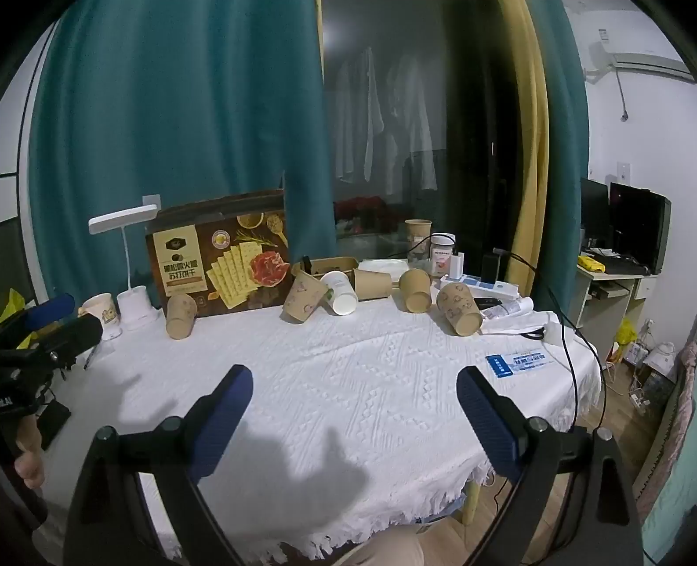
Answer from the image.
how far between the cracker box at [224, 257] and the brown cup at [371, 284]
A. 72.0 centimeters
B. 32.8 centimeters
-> B.
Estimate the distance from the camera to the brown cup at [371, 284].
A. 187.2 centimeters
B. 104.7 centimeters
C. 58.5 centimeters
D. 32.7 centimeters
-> C.
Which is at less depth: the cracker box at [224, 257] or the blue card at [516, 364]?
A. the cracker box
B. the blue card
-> B.
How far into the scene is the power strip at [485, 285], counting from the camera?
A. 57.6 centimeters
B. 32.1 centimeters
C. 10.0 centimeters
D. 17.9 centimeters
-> A.
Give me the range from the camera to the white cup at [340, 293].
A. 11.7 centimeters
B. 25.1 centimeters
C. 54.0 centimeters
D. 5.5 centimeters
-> C.
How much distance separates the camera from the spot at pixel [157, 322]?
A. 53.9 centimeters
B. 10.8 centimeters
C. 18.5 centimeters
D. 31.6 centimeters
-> A.
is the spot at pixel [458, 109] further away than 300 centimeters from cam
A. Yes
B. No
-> B.
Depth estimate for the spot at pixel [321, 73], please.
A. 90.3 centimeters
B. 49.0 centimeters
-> B.
